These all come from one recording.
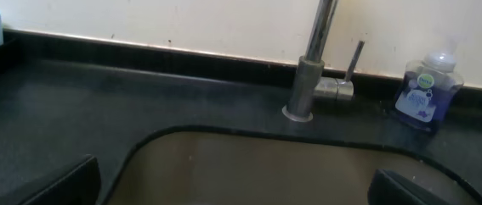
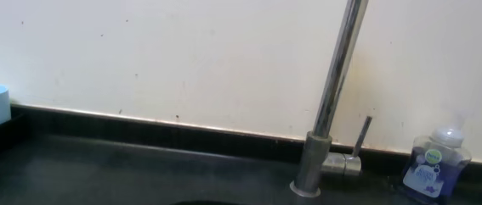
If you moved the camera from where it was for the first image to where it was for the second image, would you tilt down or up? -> Up.
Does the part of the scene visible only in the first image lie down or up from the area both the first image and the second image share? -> Down.
